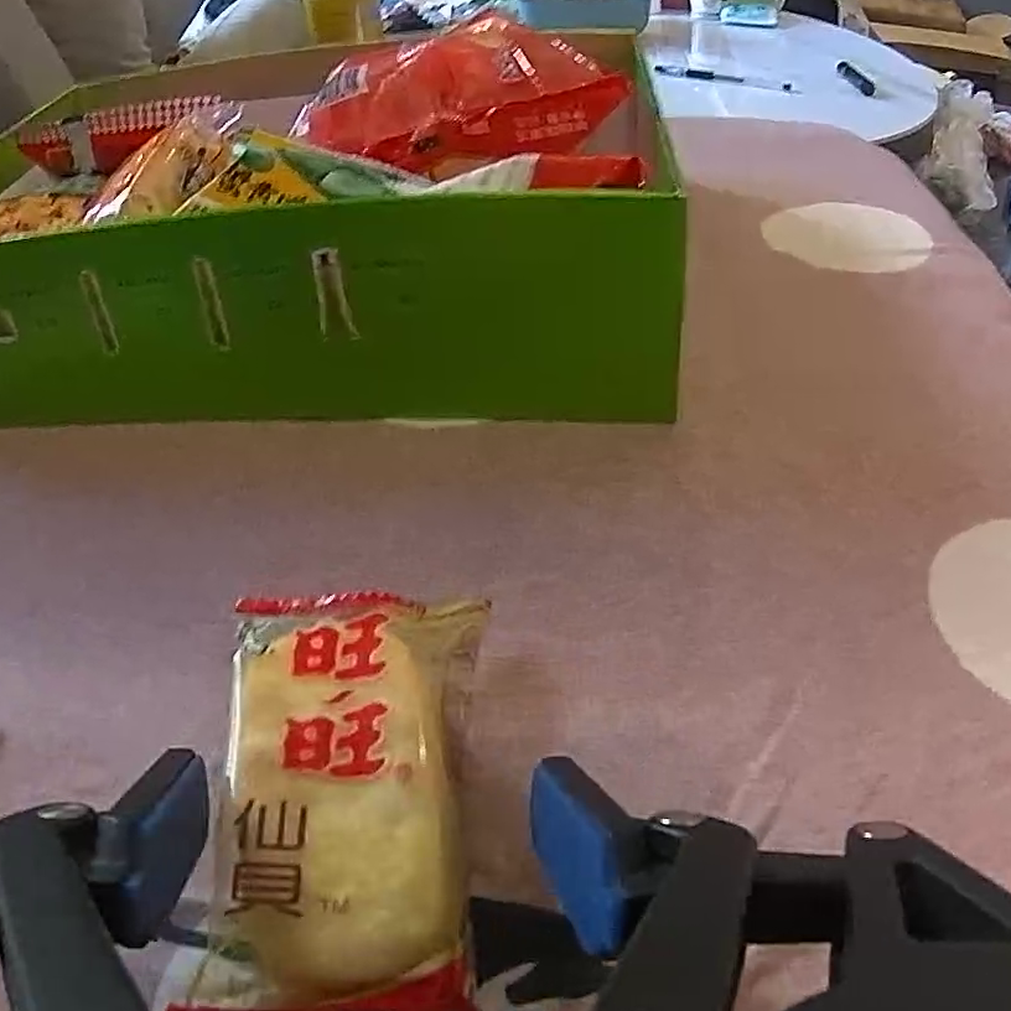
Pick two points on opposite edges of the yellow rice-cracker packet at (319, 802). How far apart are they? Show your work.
Real size: about 3.4 cm
Edge pixels: (223, 796), (460, 812)
Apparent size = sqrt((460 - 223)^2 + (812 - 796)^2) = 238 px
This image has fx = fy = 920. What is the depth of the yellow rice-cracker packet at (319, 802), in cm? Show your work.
Distance = focal length * real size / apparent size = 920 * 3.4 / 238 = 13.1 cm
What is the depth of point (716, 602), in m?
0.198
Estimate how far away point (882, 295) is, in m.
0.280
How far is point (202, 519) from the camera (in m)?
0.247
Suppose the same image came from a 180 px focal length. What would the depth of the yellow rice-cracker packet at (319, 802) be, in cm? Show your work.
Distance = focal length * real size / apparent size = 180 * 3.4 / 238 = 2.6 cm
